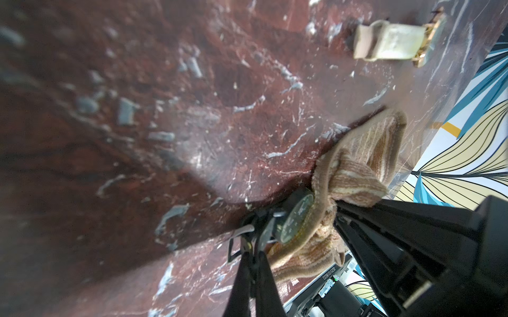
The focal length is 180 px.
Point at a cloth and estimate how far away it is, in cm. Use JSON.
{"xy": [355, 171], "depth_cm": 12.7}
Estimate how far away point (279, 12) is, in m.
0.064
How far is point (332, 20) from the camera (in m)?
0.080
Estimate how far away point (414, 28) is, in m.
0.093
